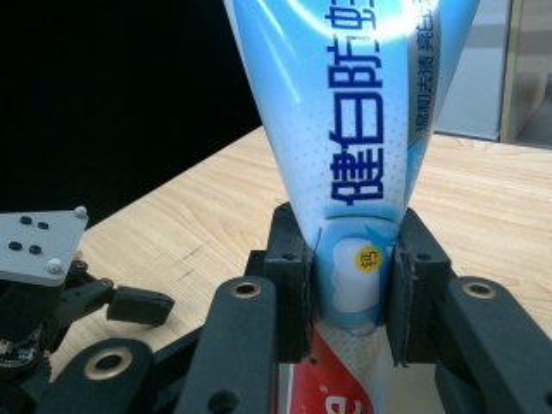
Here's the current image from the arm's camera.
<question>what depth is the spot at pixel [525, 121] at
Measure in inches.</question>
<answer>around 57.5 in</answer>
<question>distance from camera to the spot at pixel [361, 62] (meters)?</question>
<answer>around 0.069 m</answer>
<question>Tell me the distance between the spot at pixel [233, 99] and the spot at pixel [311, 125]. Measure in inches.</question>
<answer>around 61.2 in</answer>
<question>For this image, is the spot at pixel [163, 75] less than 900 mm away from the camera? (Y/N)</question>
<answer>N</answer>
